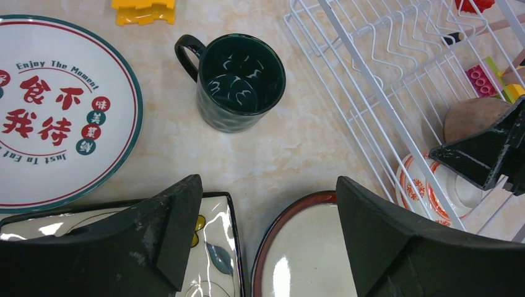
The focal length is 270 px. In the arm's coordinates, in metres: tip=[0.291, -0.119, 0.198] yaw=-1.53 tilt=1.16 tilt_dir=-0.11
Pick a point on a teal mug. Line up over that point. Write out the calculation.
Teal mug: pixel (239, 75)
Where the gripper would land: (220, 202)
Gap right in the picture ≈ 0.016 m
Gap up in the picture ≈ 0.158 m
Picture right, in the arm's axes = (cos(yaw), sin(yaw)) = (cos(-1.53), sin(-1.53)) = (0.041, -0.999)
Picture up, in the arm's axes = (-sin(yaw), cos(yaw)) = (0.999, 0.041)
Move = gap right * picture right + gap up * picture up = 0.016 * (0.041, -0.999) + 0.158 * (0.999, 0.041) = (0.158, -0.010) m
Goal = tip + move = (0.291, -0.119) + (0.158, -0.010) = (0.449, -0.129) m
Length of the move = sqrt(0.158^2 + (-0.010)^2) = 0.158 m
Lined up before the move (within 0.02 m)? 0.158 >= 0.02, so no
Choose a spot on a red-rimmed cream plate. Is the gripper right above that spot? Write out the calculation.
Red-rimmed cream plate: pixel (72, 98)
Where the gripper would land: (220, 202)
Gap right in the picture ≈ -0.164 m
Gap up in the picture ≈ 0.107 m
Picture right, in the arm's axes = (cos(yaw), sin(yaw)) = (cos(-1.53), sin(-1.53)) = (0.041, -0.999)
Picture up, in the arm's axes = (-sin(yaw), cos(yaw)) = (0.999, 0.041)
Move = gap right * picture right + gap up * picture up = -0.164 * (0.041, -0.999) + 0.107 * (0.999, 0.041) = (0.100, 0.168) m
Goal = tip + move = (0.291, -0.119) + (0.100, 0.168) = (0.391, 0.049) m
Length of the move = sqrt(0.100^2 + 0.168^2) = 0.196 m
Lined up (within 0.02 m)? 0.196 >= 0.02, so no
